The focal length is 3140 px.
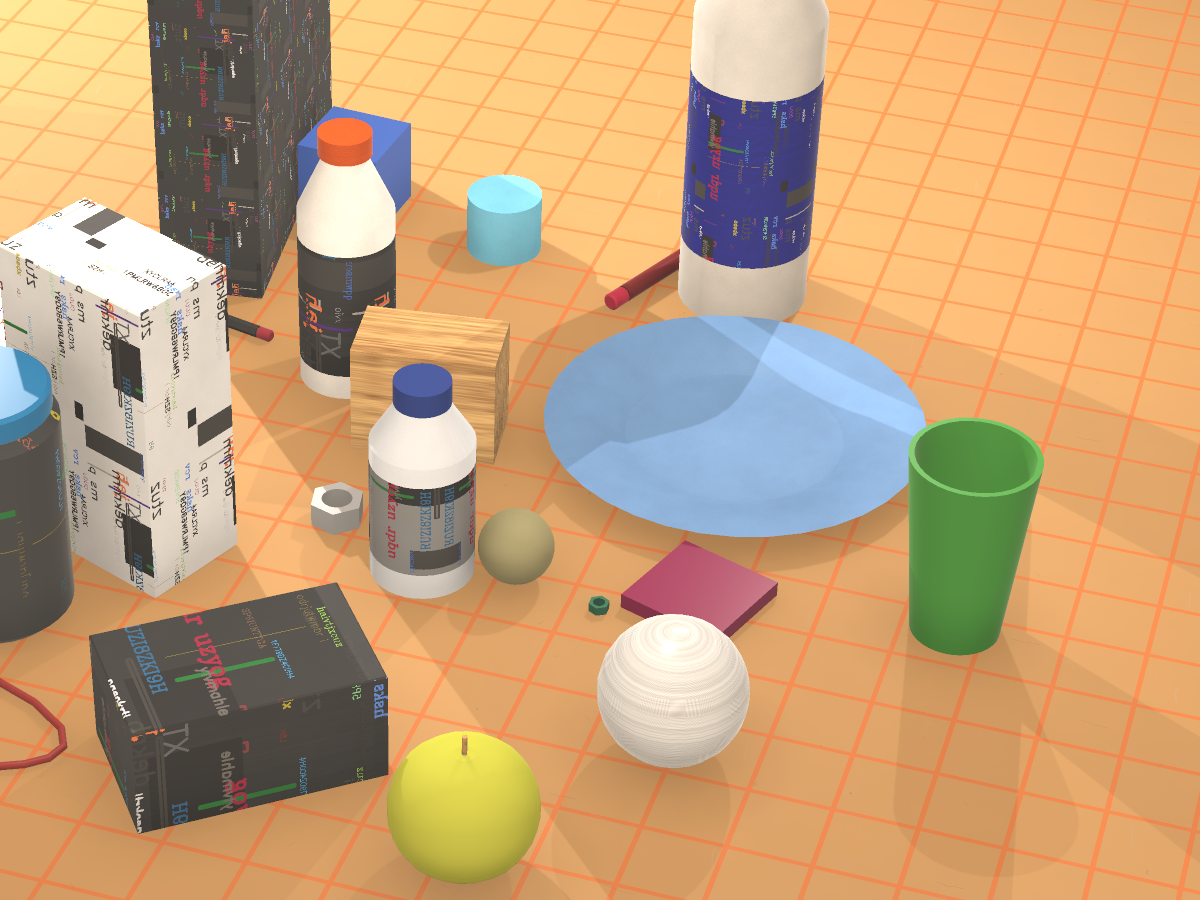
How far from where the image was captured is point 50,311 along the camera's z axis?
61.16 inches

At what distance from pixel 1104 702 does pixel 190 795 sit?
0.457 metres

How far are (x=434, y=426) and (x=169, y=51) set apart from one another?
1.054 ft

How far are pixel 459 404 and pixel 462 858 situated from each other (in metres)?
0.352

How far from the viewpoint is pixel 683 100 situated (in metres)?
2.053

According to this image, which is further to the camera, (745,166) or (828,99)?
(828,99)

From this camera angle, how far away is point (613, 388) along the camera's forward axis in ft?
5.784

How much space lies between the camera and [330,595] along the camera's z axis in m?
1.519

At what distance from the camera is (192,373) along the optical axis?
1.562 metres

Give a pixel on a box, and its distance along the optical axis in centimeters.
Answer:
[239,706], 145.0 centimeters

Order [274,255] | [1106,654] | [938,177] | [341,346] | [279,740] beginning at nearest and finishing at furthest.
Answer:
[279,740] < [1106,654] < [341,346] < [274,255] < [938,177]

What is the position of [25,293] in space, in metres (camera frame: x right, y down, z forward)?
(-0.286, -0.078, 1.560)

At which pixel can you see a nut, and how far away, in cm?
[598, 605], 161.9 cm

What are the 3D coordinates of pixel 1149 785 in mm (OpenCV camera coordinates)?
(266, 162, 1520)

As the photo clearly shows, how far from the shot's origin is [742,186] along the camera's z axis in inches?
70.15

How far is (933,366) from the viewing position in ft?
5.936

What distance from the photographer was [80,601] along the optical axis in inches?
63.28

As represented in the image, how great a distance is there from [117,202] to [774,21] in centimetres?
44.7

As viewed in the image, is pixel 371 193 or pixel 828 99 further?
pixel 828 99
